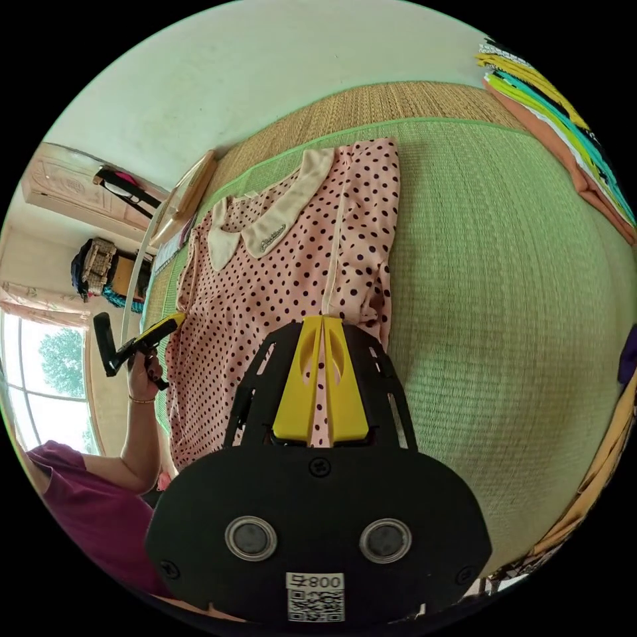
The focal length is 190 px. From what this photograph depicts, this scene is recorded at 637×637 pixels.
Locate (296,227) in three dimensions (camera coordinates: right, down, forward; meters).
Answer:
(-0.031, -0.141, 0.251)

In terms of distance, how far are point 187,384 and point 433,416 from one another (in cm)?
46.6

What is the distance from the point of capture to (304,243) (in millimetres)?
232

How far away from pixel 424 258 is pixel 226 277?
0.325 m

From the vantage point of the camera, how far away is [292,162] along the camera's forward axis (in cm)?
29.2

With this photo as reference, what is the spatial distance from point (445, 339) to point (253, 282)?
26.7cm

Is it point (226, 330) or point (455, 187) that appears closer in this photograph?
point (455, 187)

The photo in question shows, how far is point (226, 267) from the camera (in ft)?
1.074

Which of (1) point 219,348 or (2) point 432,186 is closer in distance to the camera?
(2) point 432,186

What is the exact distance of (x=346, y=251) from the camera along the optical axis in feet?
0.614

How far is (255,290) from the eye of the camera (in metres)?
0.268

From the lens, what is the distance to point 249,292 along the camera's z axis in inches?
10.71

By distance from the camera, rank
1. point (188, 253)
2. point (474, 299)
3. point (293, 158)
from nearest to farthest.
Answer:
1. point (474, 299)
2. point (293, 158)
3. point (188, 253)

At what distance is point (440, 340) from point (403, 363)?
1.71 inches

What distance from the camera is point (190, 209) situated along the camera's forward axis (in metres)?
0.465

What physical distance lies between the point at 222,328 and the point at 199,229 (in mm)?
341

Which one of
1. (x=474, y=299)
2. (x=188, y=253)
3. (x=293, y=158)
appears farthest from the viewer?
(x=188, y=253)

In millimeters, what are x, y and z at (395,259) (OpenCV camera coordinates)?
(84, -70, 184)

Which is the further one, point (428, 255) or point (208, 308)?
point (208, 308)

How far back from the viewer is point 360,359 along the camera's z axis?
3.43 inches

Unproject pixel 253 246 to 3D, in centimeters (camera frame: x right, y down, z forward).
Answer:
(-10.8, -13.1, 28.8)

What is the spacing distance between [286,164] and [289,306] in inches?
12.53

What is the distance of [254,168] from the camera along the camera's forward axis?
35.3 cm
